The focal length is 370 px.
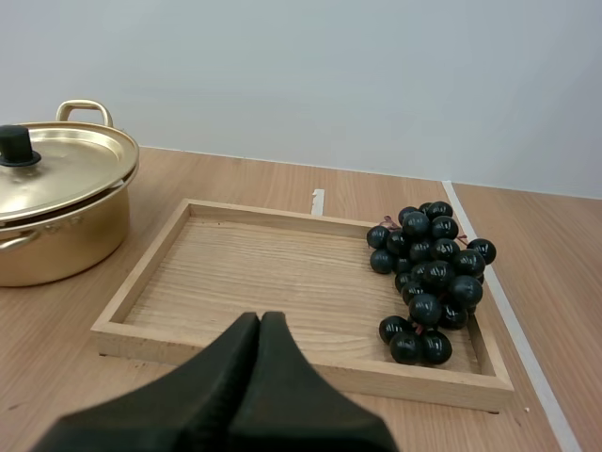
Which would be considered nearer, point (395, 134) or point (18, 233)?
point (18, 233)

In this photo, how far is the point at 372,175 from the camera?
0.476 metres

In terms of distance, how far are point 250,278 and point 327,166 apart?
0.236 metres

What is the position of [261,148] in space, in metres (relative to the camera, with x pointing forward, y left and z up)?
(0.477, 0.055, 0.106)

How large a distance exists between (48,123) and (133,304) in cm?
21.5

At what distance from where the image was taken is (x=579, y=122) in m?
0.417

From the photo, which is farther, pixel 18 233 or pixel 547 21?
pixel 547 21

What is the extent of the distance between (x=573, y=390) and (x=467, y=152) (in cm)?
29.2

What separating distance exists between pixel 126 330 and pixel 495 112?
0.433 m

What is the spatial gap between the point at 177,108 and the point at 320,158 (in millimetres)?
191

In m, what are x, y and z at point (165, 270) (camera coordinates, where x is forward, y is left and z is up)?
(0.295, 0.112, -0.033)

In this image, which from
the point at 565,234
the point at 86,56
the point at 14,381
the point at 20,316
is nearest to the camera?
the point at 14,381

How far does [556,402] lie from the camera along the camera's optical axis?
23.7 centimetres

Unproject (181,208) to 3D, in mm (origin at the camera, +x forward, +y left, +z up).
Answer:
(341, 114, 20)

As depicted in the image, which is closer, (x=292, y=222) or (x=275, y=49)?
(x=292, y=222)

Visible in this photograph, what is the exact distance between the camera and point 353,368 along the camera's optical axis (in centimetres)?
22.0

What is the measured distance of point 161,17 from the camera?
0.395 meters

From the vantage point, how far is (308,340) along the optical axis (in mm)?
252

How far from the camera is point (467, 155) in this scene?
17.90 inches

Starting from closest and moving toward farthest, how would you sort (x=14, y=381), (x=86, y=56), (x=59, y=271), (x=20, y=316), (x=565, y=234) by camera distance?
(x=14, y=381)
(x=20, y=316)
(x=59, y=271)
(x=565, y=234)
(x=86, y=56)

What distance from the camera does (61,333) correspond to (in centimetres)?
24.9

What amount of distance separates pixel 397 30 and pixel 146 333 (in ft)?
1.217

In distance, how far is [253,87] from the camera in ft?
1.413
